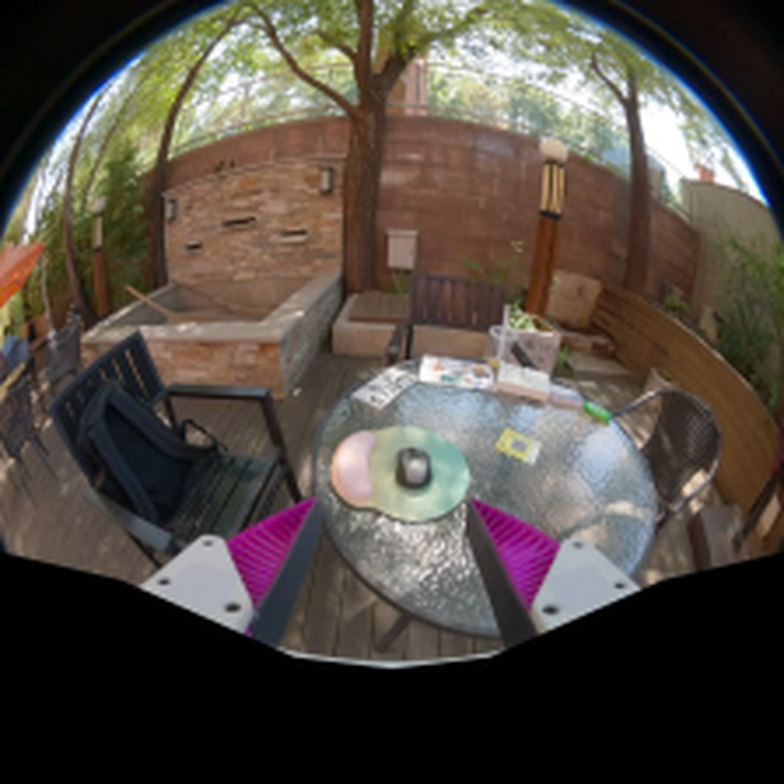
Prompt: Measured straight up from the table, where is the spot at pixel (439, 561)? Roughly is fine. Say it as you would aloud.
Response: Zero centimetres

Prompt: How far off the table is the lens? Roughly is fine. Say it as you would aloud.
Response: Forty-one centimetres

